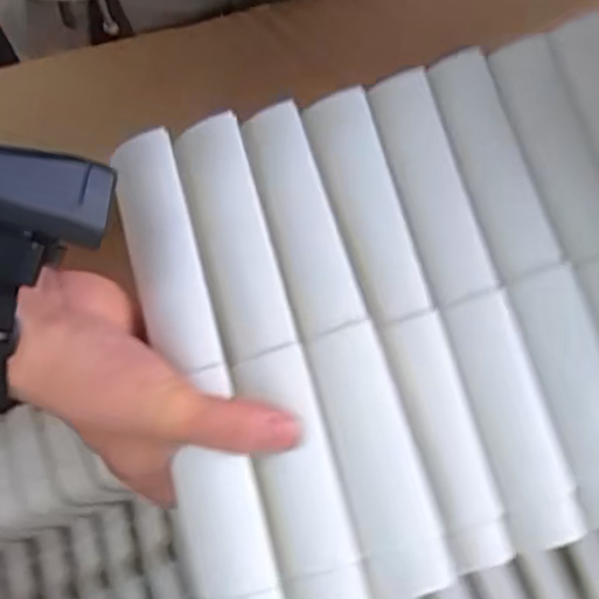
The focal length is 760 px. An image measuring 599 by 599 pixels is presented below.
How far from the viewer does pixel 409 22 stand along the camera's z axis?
575 millimetres

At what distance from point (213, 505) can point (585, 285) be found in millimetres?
176

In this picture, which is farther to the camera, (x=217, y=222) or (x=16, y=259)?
(x=217, y=222)

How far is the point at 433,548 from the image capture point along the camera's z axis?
28.3cm

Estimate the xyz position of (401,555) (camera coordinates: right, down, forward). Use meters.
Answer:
(0.037, 0.094, 0.285)

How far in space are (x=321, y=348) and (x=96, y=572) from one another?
0.473m

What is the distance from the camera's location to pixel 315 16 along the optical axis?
56.8 centimetres

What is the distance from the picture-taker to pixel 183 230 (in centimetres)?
30.9

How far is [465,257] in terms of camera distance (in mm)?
323

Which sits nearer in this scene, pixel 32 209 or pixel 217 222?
pixel 32 209

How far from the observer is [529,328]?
31.5 cm

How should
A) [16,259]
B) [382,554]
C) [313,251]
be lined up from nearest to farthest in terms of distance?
1. [16,259]
2. [382,554]
3. [313,251]

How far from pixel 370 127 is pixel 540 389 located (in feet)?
0.426

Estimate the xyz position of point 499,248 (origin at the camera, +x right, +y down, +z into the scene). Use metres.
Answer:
(0.084, -0.022, 0.323)

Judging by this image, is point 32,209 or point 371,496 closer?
point 32,209

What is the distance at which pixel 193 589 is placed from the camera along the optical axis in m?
0.682

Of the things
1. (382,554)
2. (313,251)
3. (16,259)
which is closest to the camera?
(16,259)

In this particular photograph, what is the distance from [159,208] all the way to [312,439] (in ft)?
0.371

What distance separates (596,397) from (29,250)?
224mm

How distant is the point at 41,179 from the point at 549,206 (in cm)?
20.9

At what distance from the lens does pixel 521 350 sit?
31.4 cm

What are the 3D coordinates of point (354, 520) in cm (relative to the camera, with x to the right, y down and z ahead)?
(2.0, 8.3, 28.8)

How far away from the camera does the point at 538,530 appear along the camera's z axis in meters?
0.307
